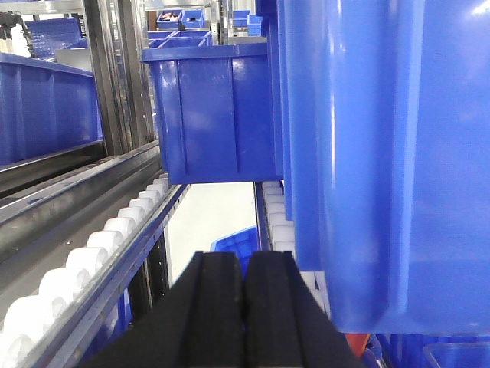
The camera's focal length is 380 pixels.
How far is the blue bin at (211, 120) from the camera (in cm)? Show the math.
Actual size ≈ 17.5 cm
Edges: (204, 48), (218, 182)
Size in pixels = √((218 - 204)² + (182 - 48)²) = 135 px
Depth = focal length × actual size / size in pixels = 380 × 17.5 / 135 = 49.3 cm
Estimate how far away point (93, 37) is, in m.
0.785
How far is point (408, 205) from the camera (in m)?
0.158
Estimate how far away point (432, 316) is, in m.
0.179
